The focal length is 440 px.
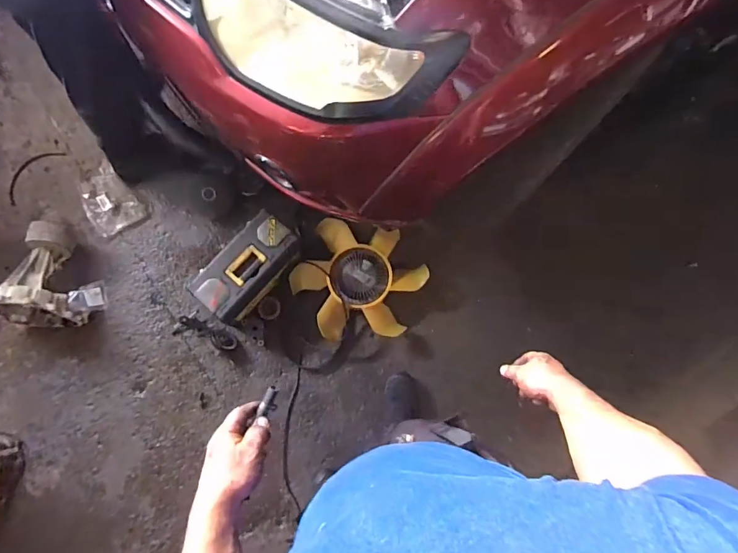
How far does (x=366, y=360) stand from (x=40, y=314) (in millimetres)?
1058

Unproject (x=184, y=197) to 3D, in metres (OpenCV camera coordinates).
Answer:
(-0.724, -0.311, 1.691)

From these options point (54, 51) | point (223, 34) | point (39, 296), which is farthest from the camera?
point (39, 296)

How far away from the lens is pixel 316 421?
1.46m

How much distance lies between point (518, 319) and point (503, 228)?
0.32m

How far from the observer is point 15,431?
56.11 inches

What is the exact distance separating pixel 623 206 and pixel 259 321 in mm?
1447

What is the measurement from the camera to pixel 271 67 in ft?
2.47

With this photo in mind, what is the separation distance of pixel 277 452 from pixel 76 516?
80.5 cm

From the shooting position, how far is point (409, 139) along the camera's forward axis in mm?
965

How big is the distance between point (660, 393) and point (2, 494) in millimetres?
2313

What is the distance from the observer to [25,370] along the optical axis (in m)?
1.42

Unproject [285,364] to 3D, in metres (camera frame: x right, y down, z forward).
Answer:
(-0.283, 0.295, 1.462)

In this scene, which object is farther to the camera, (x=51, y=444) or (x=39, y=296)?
(x=51, y=444)

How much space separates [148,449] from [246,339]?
2.299 ft

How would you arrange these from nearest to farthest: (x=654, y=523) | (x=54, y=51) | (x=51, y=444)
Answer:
1. (x=654, y=523)
2. (x=54, y=51)
3. (x=51, y=444)

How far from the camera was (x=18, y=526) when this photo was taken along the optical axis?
1415 mm

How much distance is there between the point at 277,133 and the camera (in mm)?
1028

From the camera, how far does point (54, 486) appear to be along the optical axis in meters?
1.48

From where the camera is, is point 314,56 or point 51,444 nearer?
point 314,56

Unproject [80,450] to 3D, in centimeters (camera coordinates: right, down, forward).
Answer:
(-103.5, 62.5, 153.3)

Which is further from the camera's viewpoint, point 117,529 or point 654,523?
point 117,529

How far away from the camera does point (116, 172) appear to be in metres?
1.53
